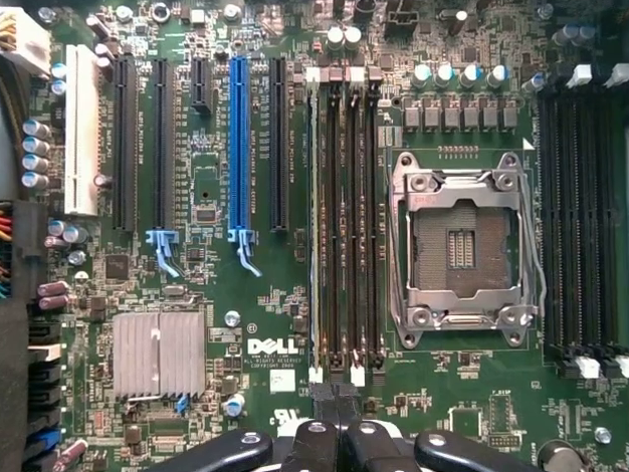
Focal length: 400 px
Which object, the memory slot bank at (345, 227) or point (212, 464), has more distance to the camera?
The memory slot bank at (345, 227)
Point (468, 170) is how far from the camera? Use centimeters.
21.1 cm
Find the distance between point (435, 183) and the camera. Use centimeters.
20.9 cm
Estimate how far from the lens point (152, 88) is. Use centimeters.
21.5 cm
Is it more than 49 cm from the camera to point (66, 224)? Return a boolean.
False
